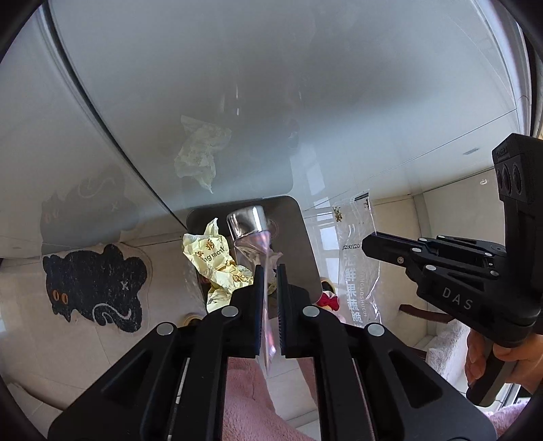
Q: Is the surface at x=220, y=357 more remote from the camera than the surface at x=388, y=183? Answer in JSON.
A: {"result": false}
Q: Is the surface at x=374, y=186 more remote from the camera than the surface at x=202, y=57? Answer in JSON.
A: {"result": true}
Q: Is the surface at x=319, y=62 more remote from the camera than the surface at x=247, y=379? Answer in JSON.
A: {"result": false}
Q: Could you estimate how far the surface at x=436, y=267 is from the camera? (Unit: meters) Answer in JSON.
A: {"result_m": 0.091}
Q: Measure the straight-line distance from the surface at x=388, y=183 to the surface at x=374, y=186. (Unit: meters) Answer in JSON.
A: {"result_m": 0.046}
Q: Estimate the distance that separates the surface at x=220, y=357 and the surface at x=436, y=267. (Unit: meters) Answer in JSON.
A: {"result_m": 0.118}
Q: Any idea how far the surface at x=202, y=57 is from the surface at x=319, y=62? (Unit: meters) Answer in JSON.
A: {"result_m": 0.055}
